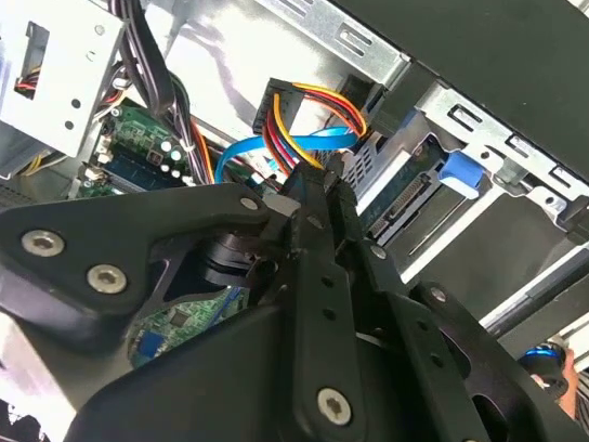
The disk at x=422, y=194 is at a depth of 18.2 centimeters.
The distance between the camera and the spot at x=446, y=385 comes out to 7.9 centimeters.
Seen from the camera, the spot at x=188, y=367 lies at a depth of 6.6 centimeters.
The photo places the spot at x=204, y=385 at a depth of 6.5 centimeters.
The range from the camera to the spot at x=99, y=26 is 14.4 centimeters.
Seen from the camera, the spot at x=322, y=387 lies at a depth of 6.5 centimeters.
